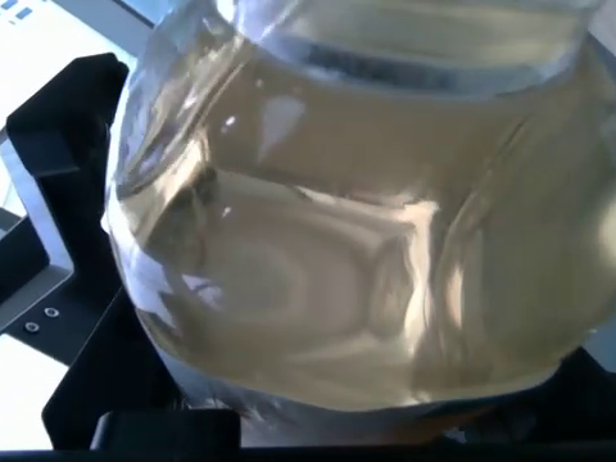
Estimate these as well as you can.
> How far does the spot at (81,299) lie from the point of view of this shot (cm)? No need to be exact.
about 22 centimeters
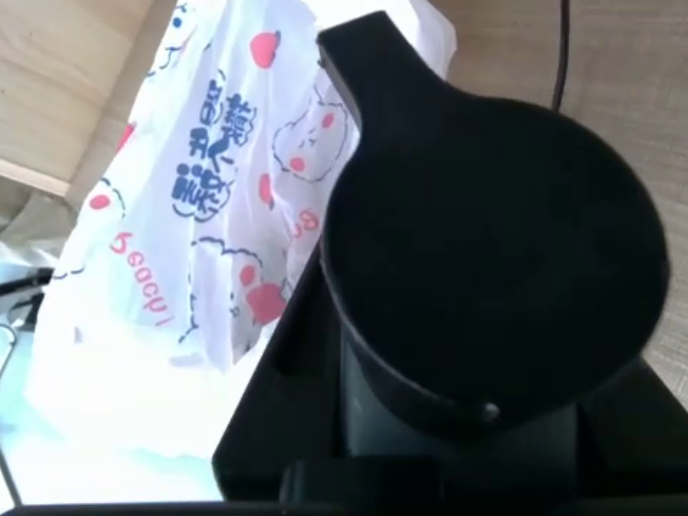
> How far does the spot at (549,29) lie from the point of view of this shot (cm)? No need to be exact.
about 28 centimeters
